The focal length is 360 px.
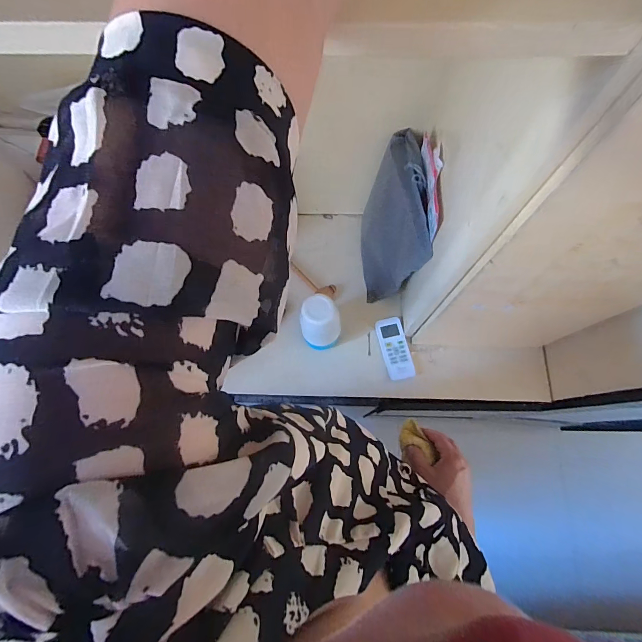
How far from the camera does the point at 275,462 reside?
125mm

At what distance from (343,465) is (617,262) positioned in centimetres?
37.8

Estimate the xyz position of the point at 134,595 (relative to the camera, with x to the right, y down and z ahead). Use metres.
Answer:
(-0.049, 0.072, 0.094)

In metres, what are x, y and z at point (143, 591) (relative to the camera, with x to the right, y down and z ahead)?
(-0.047, 0.072, 0.095)

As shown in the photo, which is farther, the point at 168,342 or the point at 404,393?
the point at 404,393

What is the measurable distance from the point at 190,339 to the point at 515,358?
2.554ft

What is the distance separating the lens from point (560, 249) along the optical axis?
366mm

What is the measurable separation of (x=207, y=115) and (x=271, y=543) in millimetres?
169

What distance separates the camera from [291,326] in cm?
79.5

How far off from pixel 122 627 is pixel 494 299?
1.714ft

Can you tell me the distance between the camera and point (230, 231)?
0.113m

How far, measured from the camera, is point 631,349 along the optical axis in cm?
55.9

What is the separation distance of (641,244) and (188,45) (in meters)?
0.437

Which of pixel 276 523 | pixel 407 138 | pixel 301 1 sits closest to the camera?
pixel 301 1

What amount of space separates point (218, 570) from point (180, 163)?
0.437 feet

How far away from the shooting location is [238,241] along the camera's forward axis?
0.115m

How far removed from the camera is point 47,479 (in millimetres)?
93

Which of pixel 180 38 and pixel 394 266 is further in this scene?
pixel 394 266

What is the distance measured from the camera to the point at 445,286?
53.6 cm

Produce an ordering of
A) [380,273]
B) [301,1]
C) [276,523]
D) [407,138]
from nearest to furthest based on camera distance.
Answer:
[301,1], [276,523], [407,138], [380,273]

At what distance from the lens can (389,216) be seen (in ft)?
2.167

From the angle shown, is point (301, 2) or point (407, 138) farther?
point (407, 138)

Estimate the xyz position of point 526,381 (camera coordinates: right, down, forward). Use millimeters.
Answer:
(431, 127, 749)
